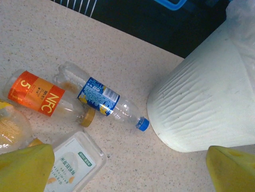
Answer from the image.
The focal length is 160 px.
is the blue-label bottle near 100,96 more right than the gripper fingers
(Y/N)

N

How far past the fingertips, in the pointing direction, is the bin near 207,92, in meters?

0.18

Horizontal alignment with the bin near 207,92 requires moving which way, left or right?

right

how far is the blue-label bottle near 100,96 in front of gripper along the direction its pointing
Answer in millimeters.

218

